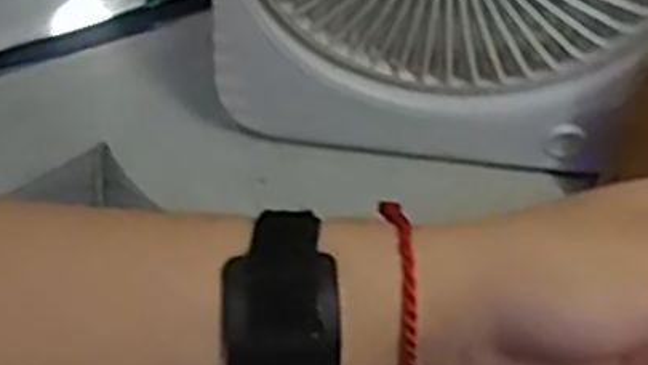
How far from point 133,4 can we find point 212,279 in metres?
0.255

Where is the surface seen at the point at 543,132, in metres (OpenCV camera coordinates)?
(0.092, -0.021, 0.441)

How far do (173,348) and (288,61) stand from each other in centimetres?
15.3

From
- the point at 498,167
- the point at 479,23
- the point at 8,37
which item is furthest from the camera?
the point at 8,37

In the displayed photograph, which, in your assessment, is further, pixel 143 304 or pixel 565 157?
pixel 565 157

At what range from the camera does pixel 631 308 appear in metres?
0.311

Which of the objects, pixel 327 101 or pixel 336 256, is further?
pixel 327 101

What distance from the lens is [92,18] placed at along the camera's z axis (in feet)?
1.712

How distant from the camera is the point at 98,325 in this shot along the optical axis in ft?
1.057

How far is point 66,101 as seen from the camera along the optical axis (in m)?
0.478

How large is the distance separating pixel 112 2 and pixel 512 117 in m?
0.223

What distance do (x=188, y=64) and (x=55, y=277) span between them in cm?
19.4

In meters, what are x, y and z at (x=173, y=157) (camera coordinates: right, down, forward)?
(-0.068, -0.011, 0.455)

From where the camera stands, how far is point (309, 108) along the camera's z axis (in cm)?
44.7

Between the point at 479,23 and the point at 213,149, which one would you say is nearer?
the point at 479,23

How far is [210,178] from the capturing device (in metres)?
0.448

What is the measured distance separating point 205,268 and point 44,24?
244 millimetres

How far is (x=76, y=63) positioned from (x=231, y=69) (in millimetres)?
107

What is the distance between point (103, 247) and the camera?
32.1 centimetres

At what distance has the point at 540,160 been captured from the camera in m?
0.448

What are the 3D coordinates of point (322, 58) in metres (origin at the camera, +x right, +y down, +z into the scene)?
(-0.001, -0.052, 0.429)

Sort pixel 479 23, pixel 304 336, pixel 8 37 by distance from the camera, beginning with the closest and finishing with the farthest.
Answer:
pixel 304 336
pixel 479 23
pixel 8 37

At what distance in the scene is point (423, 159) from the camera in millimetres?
458
